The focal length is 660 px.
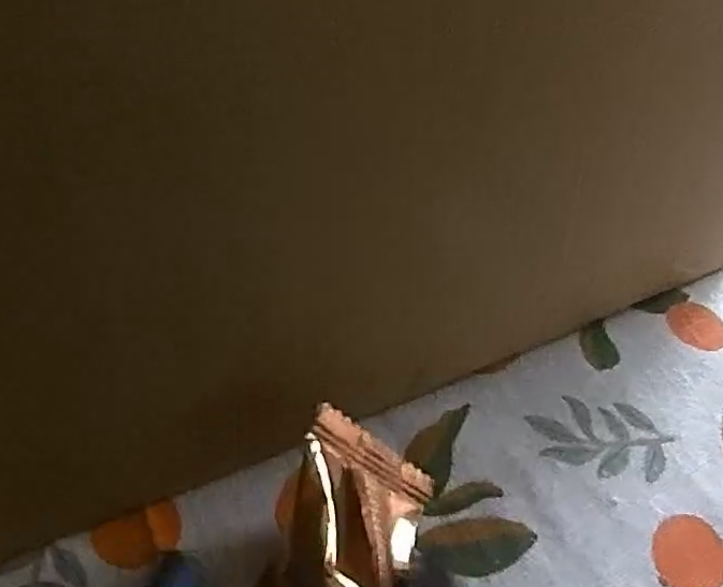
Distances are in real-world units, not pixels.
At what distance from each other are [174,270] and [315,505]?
0.046 meters

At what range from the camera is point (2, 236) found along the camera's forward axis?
7.4 cm

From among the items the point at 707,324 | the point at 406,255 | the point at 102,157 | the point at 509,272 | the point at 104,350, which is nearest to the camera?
the point at 102,157

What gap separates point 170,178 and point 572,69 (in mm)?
69

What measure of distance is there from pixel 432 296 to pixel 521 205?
0.082 feet

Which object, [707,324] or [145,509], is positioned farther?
[707,324]

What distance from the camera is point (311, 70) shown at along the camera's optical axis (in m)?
0.083

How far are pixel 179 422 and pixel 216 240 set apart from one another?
41 millimetres

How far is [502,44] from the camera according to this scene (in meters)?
0.095

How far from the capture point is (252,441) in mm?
133

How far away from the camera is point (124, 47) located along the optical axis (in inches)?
2.67

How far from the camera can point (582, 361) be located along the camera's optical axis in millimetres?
166

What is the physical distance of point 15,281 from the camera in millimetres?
80

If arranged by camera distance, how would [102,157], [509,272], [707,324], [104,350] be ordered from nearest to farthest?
[102,157]
[104,350]
[509,272]
[707,324]

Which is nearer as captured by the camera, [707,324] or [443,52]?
[443,52]

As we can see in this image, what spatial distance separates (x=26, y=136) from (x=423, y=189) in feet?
0.206

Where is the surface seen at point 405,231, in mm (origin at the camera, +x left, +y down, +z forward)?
(-8, -11, 113)

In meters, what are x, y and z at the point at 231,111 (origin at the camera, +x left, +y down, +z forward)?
(0.016, -0.024, 0.081)

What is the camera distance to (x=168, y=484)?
0.422ft

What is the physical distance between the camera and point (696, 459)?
5.70 inches

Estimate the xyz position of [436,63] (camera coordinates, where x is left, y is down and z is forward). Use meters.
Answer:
(-0.011, -0.034, 0.092)

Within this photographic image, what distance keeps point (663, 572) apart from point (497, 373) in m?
0.064

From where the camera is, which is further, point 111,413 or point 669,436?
point 669,436
